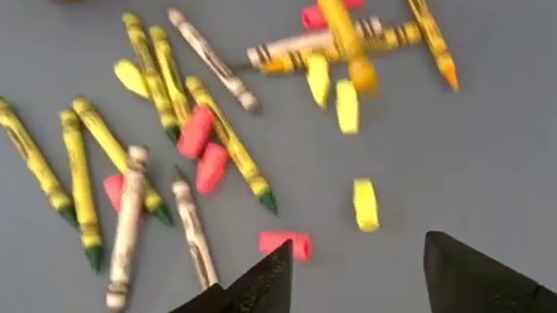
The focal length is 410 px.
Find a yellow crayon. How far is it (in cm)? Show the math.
Pixel: (71, 124)
Edge pixels: (67, 110), (97, 271)
Apparent size = √((97 - 67)² + (271 - 110)²) = 164 px
Real size ≈ 8.9 cm
Depth = focal length · real size / apparent size = 410 · 8.9 / 164 = 22.2 cm
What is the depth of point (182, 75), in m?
0.233
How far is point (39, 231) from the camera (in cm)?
21.1
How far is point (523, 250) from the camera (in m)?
0.202
